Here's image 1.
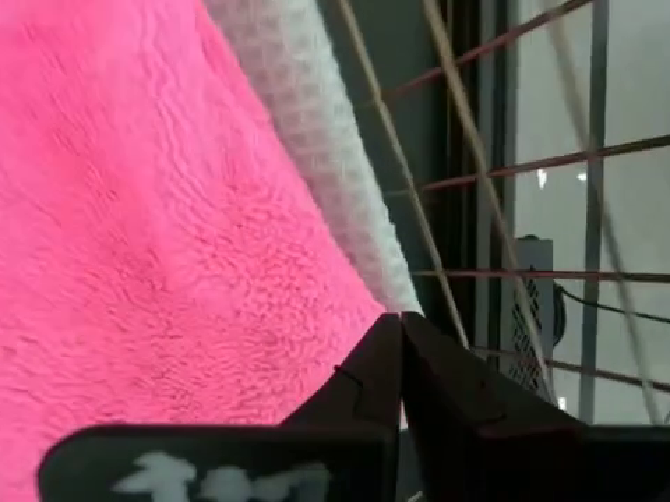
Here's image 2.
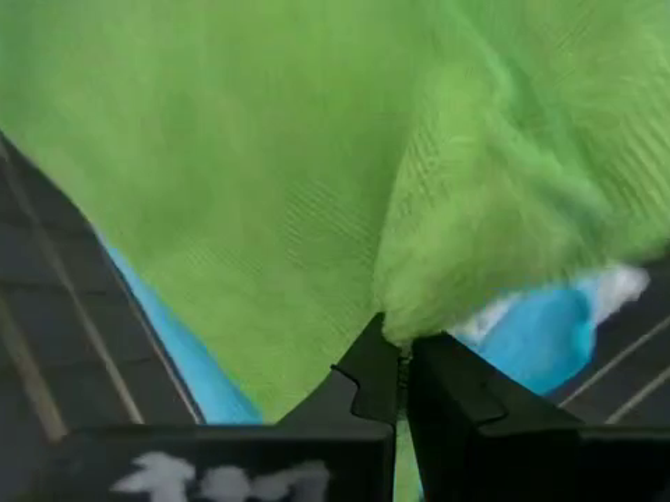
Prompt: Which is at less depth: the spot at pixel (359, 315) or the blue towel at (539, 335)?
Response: The spot at pixel (359, 315)

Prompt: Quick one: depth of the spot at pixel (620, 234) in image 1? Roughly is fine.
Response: Approx. 1.4 m

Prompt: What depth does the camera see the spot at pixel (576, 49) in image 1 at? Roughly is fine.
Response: Approx. 1.3 m

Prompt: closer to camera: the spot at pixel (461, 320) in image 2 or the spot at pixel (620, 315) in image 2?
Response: The spot at pixel (461, 320) in image 2

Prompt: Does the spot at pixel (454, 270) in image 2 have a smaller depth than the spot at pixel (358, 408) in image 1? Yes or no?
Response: No

